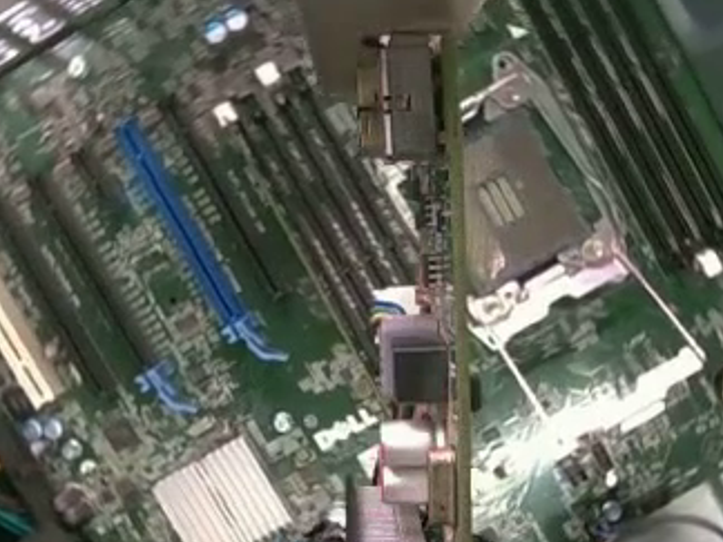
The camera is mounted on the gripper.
What distance separates the surface at column 108, row 161 from the surface at column 362, row 328?
=> 12.2 cm
What's the camera depth reading for the surface at column 661, row 449?
=> 35.8 cm
i need the depth for the surface at column 61, row 90
=> 35.3 cm
The surface at column 61, row 90 is how far from the surface at column 489, row 538?
=> 25.3 cm
what is distance of the surface at column 108, row 161 to the camera
=> 35.4 cm
Camera distance of the surface at column 362, row 328?
=> 35.4 cm
Compute the depth of the surface at column 199, row 373 in camera coordinates.
=> 35.7 cm
What's the depth to the surface at column 45, row 277?
=> 35.3 cm
